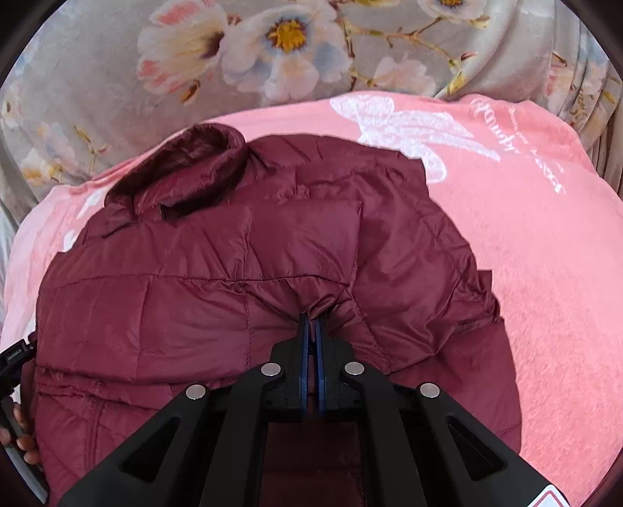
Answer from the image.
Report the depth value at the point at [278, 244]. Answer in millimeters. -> 127 millimeters.
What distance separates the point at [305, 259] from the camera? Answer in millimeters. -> 121 millimeters.
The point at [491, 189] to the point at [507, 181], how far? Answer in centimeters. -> 4.1 centimeters.
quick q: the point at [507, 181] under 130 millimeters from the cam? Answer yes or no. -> No.
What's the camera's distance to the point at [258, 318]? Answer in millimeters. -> 117 millimeters.
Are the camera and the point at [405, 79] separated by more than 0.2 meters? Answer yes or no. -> Yes.
